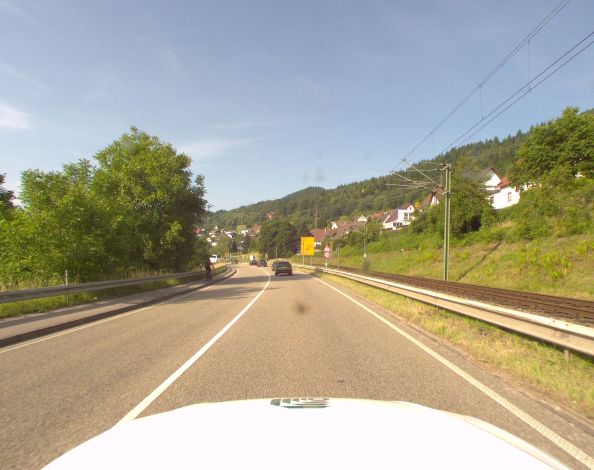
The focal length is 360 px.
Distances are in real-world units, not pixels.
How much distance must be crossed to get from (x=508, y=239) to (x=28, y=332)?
28.2 m

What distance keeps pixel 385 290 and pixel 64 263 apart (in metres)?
12.3

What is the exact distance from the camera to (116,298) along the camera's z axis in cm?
1375

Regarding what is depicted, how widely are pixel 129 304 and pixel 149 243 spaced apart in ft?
38.6

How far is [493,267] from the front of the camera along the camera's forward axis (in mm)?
22745

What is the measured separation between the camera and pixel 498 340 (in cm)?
543

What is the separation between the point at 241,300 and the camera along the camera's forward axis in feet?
44.9

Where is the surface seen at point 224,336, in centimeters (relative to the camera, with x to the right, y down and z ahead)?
(-144, 200, 705)

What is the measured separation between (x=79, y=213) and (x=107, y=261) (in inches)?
81.6

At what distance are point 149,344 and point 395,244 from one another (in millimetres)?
54547

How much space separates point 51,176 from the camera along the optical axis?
46.8ft

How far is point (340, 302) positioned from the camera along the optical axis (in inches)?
480

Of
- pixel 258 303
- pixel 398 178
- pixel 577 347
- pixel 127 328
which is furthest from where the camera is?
pixel 398 178

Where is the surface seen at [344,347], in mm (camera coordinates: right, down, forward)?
(785, 1868, 5952)

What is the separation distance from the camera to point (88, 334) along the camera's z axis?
759 centimetres

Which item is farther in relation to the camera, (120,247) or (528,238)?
(528,238)

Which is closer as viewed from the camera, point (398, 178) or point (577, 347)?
point (577, 347)

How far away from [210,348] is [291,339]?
1.50 m

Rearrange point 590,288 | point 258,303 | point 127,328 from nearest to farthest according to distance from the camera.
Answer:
1. point 127,328
2. point 258,303
3. point 590,288

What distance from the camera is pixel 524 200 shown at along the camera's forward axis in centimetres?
2941

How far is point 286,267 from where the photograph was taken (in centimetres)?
3595

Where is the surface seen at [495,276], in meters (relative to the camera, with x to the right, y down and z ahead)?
(11.48, 2.42, 20.91)

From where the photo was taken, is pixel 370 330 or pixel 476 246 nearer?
pixel 370 330
